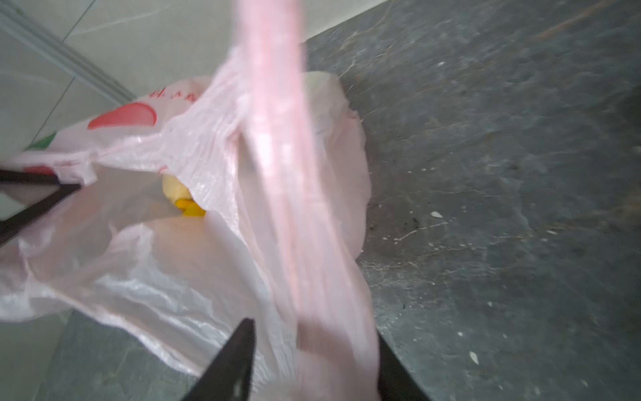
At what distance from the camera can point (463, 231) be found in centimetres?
19.6

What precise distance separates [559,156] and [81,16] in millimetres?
826

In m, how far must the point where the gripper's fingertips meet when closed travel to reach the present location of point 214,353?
0.083

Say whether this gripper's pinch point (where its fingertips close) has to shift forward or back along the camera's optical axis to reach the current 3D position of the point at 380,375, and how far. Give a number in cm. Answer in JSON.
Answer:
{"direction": "back", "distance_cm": 3.0}

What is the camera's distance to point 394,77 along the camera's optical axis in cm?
29.4

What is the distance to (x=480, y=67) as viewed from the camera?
0.242 m

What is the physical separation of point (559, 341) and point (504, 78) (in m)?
0.219

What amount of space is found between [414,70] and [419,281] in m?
0.240

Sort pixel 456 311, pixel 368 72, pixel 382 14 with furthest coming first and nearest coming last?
pixel 382 14 → pixel 368 72 → pixel 456 311

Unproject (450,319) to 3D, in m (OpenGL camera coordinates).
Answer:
(0.115, -0.088, -0.178)

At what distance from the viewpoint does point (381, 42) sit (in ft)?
1.076

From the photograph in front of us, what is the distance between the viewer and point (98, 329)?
417mm

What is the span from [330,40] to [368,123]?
201 mm

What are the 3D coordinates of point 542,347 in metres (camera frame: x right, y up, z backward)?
(0.158, -0.092, -0.150)

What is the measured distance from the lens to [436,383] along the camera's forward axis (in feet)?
0.553

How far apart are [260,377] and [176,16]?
0.600 meters

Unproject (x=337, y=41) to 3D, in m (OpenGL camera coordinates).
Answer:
(0.052, 0.253, -0.380)

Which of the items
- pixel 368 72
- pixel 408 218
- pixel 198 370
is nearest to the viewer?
pixel 198 370

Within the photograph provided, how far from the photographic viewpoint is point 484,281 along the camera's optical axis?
177mm

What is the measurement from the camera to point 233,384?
0.067 metres

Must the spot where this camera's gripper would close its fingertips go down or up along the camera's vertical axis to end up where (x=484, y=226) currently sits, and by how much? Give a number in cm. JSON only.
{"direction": "up", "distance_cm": 3.0}

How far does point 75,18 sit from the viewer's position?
1.605 ft

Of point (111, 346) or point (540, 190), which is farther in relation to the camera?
point (111, 346)

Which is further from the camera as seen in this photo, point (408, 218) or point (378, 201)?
point (378, 201)

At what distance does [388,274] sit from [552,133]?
7.01 inches

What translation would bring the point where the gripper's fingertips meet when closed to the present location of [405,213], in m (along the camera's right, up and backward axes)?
(0.100, 0.038, -0.130)

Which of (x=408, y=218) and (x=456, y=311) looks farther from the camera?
(x=408, y=218)
